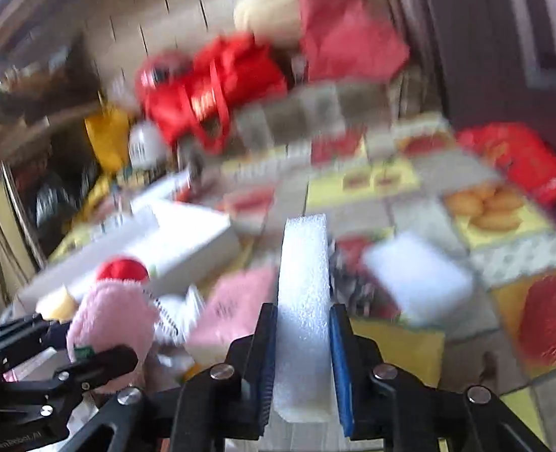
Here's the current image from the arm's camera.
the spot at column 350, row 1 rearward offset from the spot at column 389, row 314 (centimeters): 42.0
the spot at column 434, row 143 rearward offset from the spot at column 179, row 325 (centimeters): 23.9
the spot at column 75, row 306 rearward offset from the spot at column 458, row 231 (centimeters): 8.3
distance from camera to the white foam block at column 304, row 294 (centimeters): 12.3
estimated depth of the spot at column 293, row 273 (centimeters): 13.2
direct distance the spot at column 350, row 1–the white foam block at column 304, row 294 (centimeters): 80.2
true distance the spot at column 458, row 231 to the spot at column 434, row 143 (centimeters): 28.2
